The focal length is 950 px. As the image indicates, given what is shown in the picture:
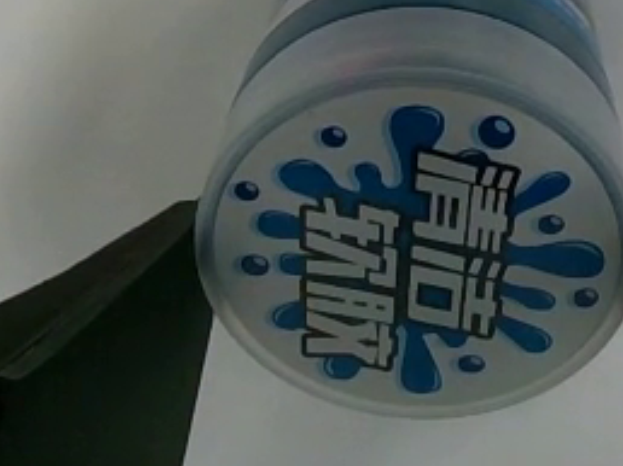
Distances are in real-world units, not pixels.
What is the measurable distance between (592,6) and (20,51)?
121 millimetres

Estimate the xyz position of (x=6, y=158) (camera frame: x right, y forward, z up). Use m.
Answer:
(-0.068, 0.227, 0.018)

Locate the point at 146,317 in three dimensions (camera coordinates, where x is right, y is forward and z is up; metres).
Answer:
(-0.019, 0.121, -0.010)

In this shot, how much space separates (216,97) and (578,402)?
12.6 cm

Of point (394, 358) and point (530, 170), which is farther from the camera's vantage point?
point (394, 358)

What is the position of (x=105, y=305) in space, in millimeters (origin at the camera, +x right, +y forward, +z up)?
(-22, 108, -7)

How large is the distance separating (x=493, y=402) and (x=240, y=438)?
143mm

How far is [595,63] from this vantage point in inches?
5.57

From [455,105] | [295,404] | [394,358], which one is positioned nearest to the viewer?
[455,105]

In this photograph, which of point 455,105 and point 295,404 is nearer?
point 455,105

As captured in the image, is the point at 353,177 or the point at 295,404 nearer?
the point at 353,177

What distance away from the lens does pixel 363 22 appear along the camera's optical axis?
12.8cm

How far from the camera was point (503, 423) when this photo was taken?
26.1cm

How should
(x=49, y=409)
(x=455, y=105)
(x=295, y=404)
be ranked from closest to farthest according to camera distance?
(x=49, y=409), (x=455, y=105), (x=295, y=404)

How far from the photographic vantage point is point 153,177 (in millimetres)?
224

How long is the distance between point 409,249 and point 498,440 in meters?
0.150

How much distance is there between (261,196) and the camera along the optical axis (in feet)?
0.425

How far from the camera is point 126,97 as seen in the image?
0.695 ft

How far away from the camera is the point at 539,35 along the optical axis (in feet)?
0.426

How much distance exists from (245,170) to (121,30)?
87 mm

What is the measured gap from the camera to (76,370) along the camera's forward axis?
101 millimetres

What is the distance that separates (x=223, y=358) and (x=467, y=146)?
15.1 cm

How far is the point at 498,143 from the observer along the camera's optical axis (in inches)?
4.67
